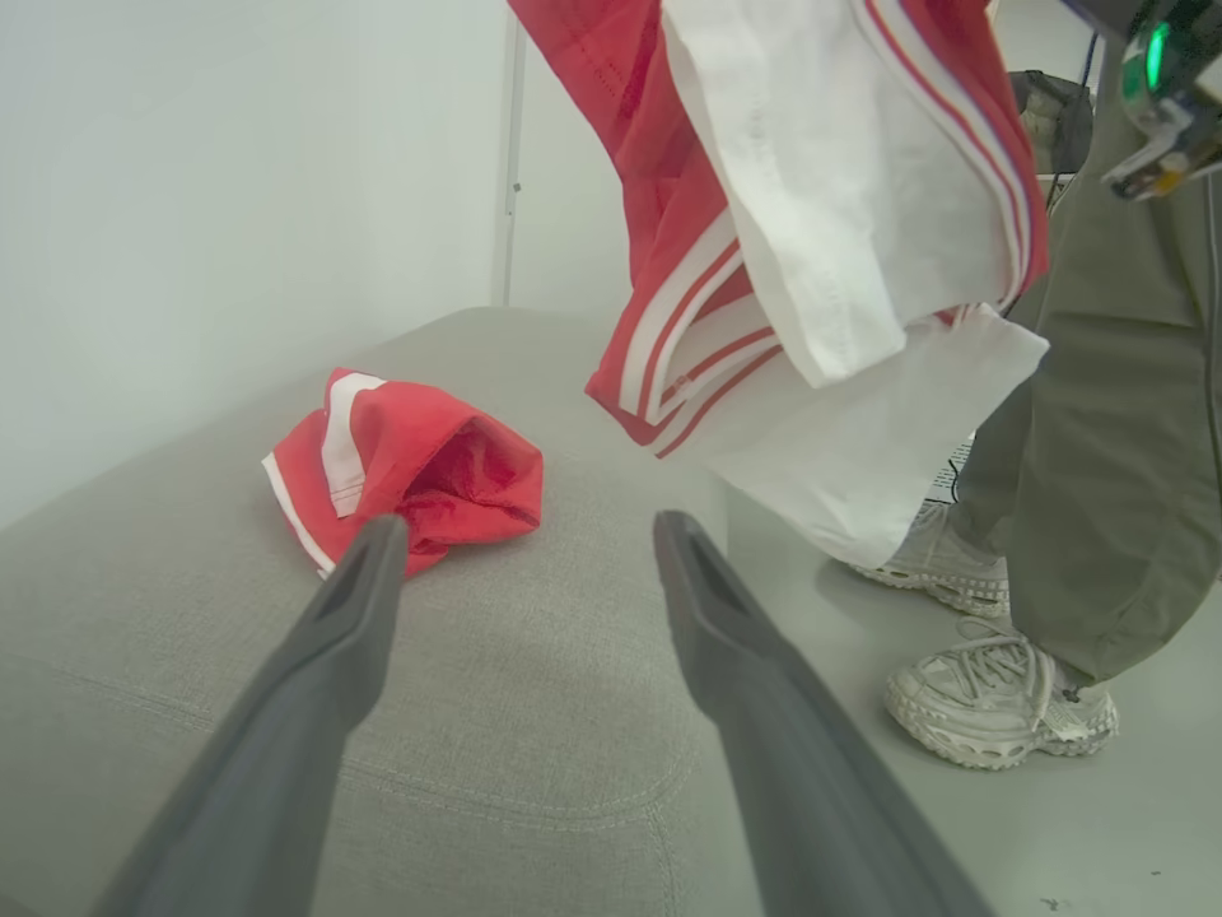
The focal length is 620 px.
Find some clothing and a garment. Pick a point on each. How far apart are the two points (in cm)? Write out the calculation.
Clothing: at (808, 125), depth ≈ 18.2 cm
Garment: at (395, 450), depth ≈ 37.1 cm
Difference in the image plane ≈ 18.9 cm
Depth difference = 37.1 − 18.2 = 18.9 cm
Straight-line distance = √(difference in the image plane² + depth difference²) = √(18.9² + 18.9²) = 26.7 cm
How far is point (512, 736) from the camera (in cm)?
32.9
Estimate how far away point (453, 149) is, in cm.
124.7
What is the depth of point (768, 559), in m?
1.067
